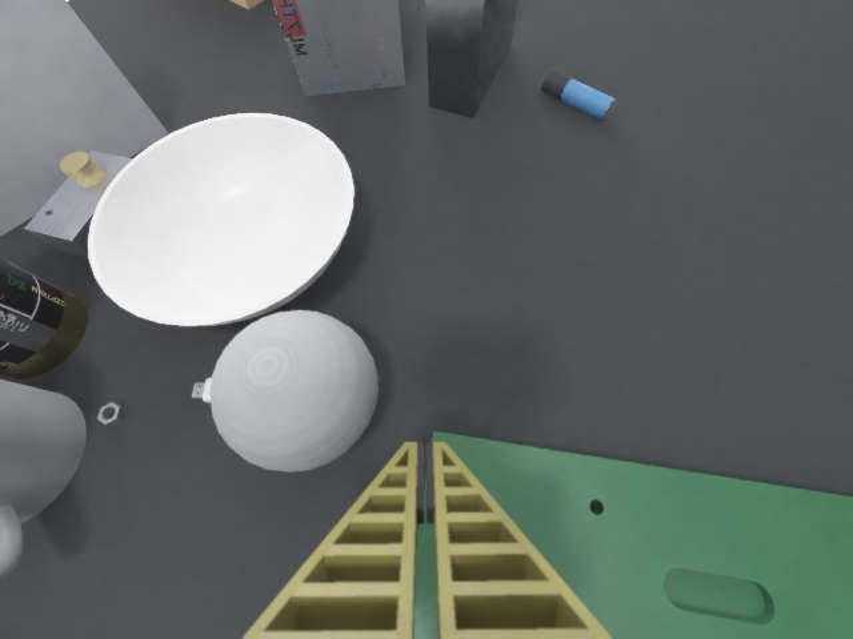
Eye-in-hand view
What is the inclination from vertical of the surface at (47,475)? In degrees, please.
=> about 0°
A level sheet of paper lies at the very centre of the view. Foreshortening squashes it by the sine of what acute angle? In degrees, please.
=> about 66°
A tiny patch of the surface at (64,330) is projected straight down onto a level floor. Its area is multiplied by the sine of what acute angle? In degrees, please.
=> about 1°
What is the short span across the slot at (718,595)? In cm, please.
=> about 1.4 centimeters
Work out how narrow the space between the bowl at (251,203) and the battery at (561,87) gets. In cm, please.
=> about 16.2 centimeters
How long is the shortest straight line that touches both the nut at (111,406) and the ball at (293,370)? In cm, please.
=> about 7.2 centimeters
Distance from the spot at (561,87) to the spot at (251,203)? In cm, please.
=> about 22.5 centimeters
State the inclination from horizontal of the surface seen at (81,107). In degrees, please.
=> about 90°
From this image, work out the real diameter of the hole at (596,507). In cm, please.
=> about 0.6 centimeters
